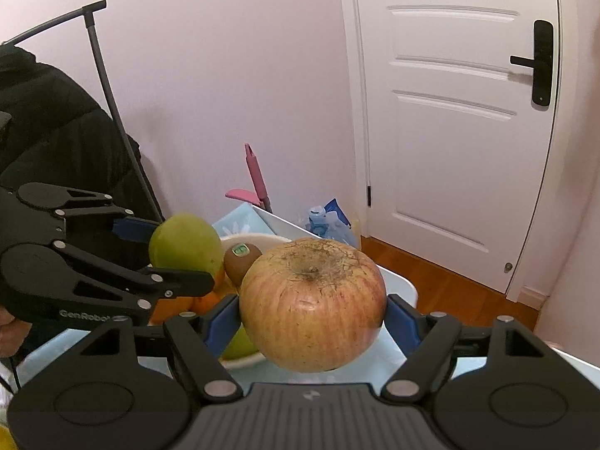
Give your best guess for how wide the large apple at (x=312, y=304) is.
6.1 cm.
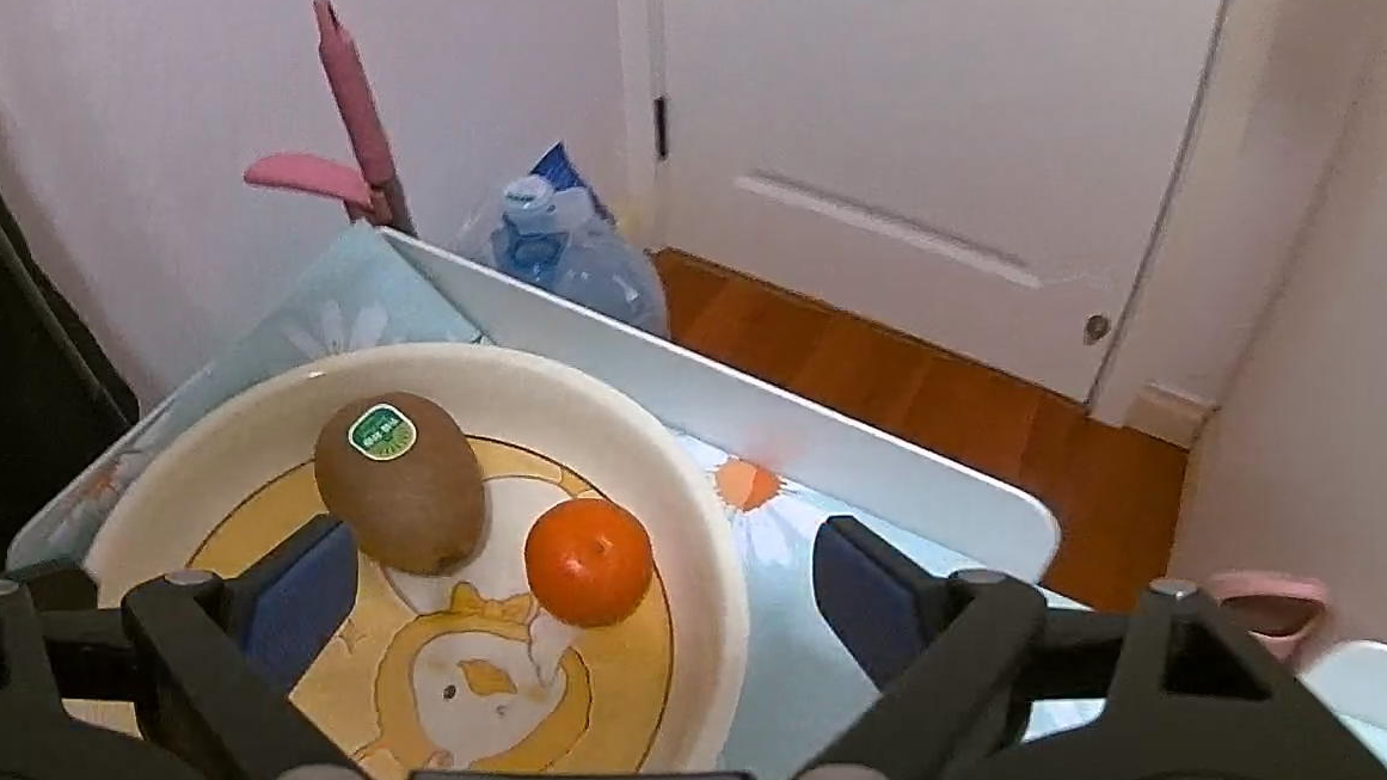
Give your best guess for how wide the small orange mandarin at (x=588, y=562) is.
3.7 cm.
